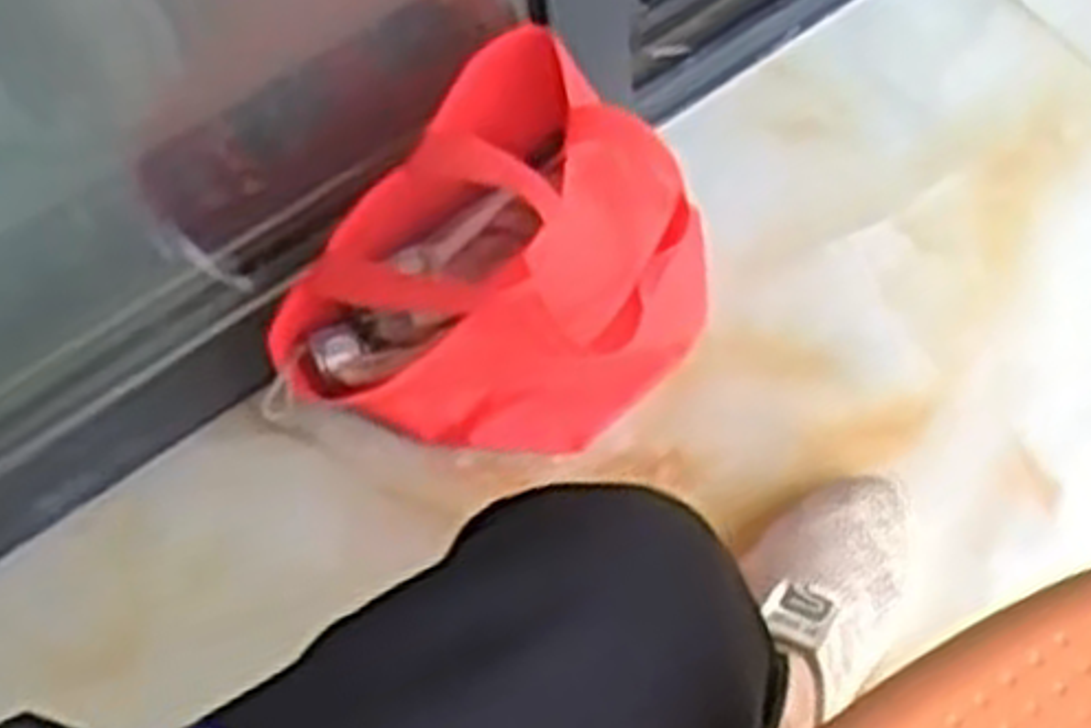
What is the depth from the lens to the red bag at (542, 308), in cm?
89.1
